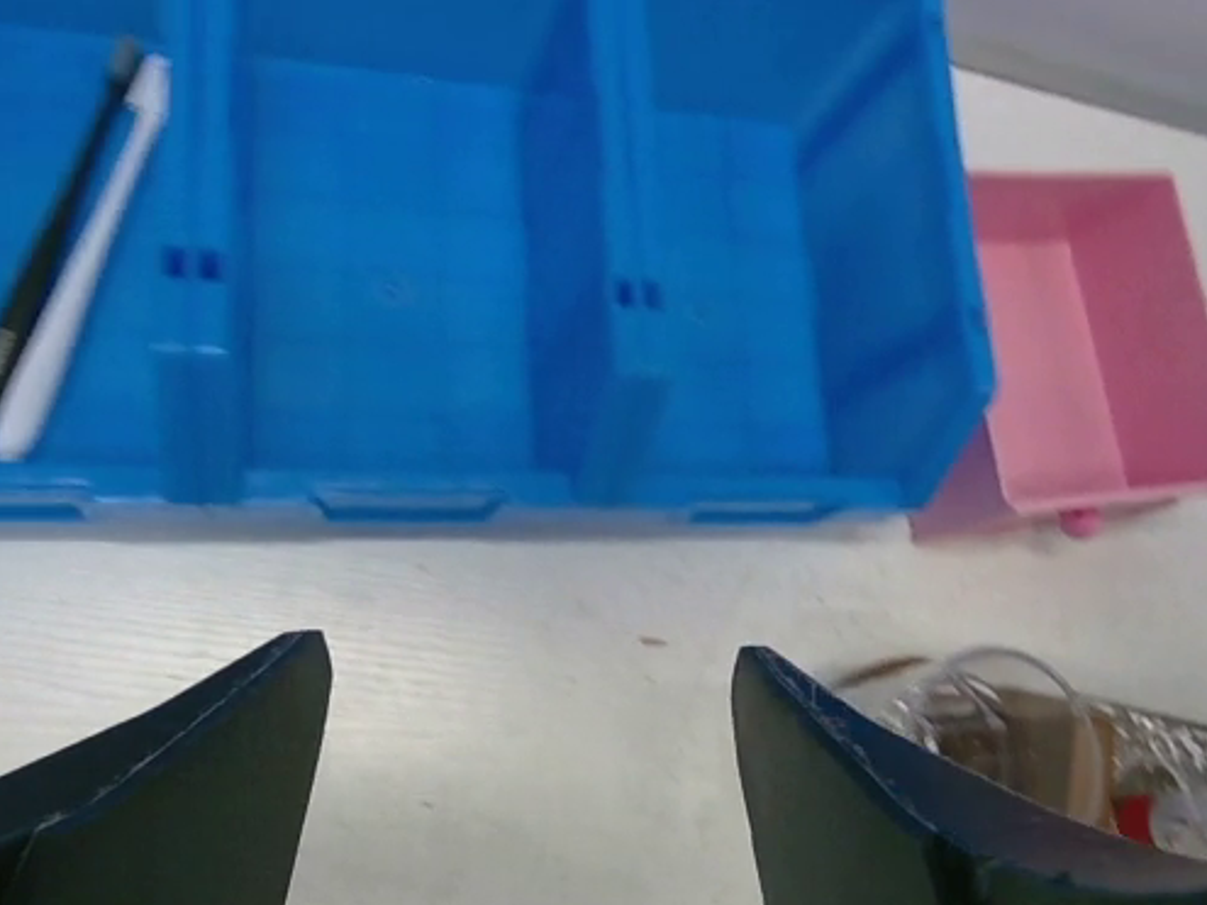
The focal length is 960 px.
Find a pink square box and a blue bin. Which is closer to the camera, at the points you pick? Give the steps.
Pink square box: at (1113, 418), depth: about 52.8 cm
Blue bin: at (496, 235), depth: about 45.4 cm
Compare the depths: 45.4 < 52.8
Closer: blue bin
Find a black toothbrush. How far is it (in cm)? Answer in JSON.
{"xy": [35, 284], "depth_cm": 38.7}
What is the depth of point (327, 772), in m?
0.392
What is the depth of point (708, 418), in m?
0.465
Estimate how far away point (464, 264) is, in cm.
44.7
